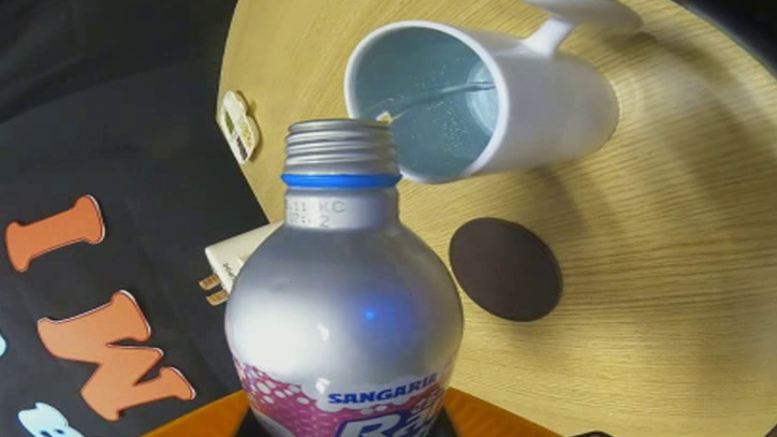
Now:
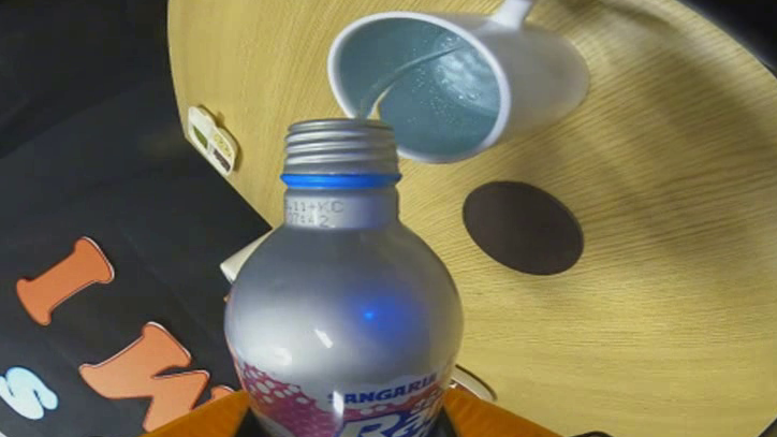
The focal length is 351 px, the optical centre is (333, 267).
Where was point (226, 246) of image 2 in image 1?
[220, 232]
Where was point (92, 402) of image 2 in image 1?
[39, 357]
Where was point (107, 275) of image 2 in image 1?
[97, 236]
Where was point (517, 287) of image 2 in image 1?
[485, 328]
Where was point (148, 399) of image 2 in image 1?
[95, 366]
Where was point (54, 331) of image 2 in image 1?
[27, 279]
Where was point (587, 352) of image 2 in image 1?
[540, 412]
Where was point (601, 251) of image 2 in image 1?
[576, 307]
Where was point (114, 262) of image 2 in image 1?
[108, 225]
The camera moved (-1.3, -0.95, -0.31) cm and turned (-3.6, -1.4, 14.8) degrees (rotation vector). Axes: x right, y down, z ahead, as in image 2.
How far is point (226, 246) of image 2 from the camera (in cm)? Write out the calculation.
Same point in image 1: (220, 232)
Lens distortion: small
Corrected for the turn = (220, 232) rotated by (3.6, 1.4, -14.8) degrees = (221, 239)
Shift in y = 239 - 246 = -7 px, too small to triangulate
Estimated depth ≈ 63.8 cm
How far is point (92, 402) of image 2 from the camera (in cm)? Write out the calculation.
Same point in image 1: (39, 357)
Lens distortion: too large to triangulate
Estimated depth ≈ 51.4 cm
